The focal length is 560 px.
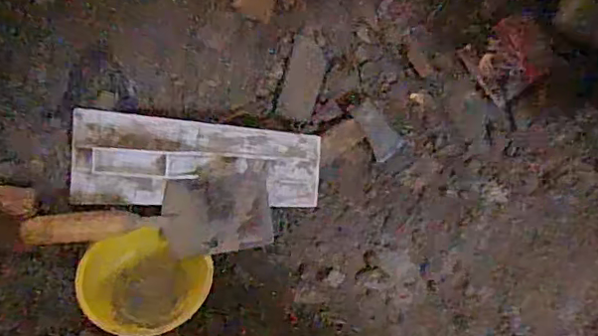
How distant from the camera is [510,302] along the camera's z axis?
0.77 m

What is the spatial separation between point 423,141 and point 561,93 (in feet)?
0.66

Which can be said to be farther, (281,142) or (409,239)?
(409,239)

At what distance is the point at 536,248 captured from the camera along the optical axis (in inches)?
30.48

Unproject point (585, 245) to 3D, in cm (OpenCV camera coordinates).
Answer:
(40.1, 10.8, 78.9)

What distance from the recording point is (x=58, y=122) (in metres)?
0.67

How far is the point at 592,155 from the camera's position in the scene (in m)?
0.76

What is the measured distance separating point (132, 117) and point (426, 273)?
17.16 inches

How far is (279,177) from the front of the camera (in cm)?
67.2

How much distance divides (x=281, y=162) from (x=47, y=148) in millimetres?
280

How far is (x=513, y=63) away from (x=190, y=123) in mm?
428

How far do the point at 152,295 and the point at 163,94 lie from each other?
9.69 inches

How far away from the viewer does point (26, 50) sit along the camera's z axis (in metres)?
0.63

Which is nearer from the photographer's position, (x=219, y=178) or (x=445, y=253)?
(x=219, y=178)

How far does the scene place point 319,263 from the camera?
0.73m

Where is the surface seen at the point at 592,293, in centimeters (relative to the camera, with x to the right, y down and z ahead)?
(41.6, 17.8, 79.9)

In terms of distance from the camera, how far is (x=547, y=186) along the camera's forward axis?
773 mm

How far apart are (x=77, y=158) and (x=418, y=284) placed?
469 mm

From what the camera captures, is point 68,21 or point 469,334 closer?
point 68,21

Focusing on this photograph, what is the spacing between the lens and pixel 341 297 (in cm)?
74.6

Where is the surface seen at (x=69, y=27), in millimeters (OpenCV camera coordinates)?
(-268, -164, 657)
